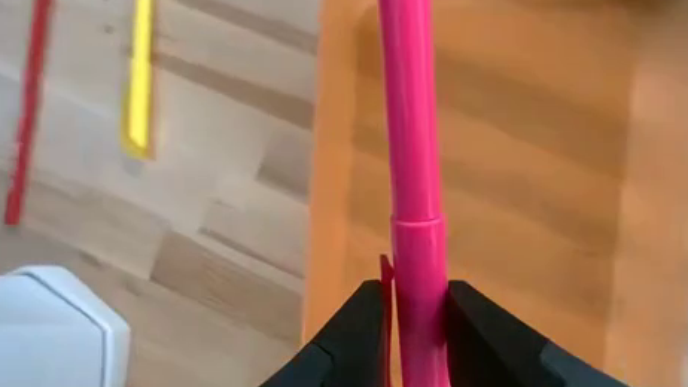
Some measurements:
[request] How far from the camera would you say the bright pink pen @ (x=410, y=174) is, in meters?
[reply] 0.098 m
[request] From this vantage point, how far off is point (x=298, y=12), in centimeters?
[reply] 31.4 cm
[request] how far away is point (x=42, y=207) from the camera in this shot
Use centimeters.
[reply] 34.4 cm
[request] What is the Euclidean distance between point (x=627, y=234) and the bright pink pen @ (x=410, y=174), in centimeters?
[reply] 24.2 cm
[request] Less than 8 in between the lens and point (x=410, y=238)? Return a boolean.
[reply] true
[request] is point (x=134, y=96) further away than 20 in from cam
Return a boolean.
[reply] false
